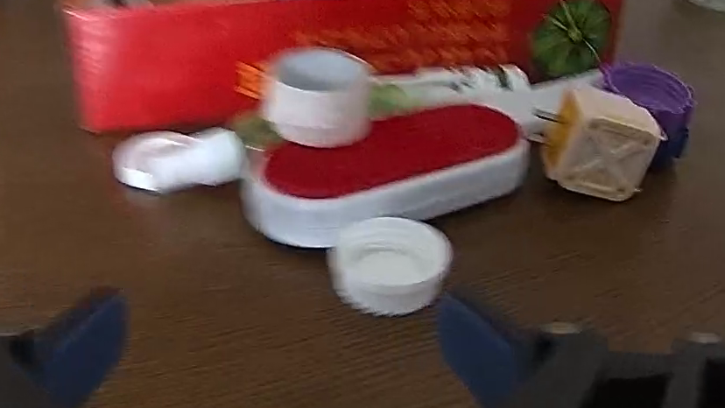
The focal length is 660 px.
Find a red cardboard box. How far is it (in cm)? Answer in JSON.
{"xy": [199, 56], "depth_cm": 33.8}
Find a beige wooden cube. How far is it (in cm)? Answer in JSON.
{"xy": [601, 143], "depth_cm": 26.4}
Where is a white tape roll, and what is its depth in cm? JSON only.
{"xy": [320, 96], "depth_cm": 26.2}
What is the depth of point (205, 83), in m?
0.346
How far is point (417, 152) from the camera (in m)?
0.271
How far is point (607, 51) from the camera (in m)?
0.376
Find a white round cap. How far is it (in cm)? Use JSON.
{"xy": [390, 261], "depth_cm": 22.8}
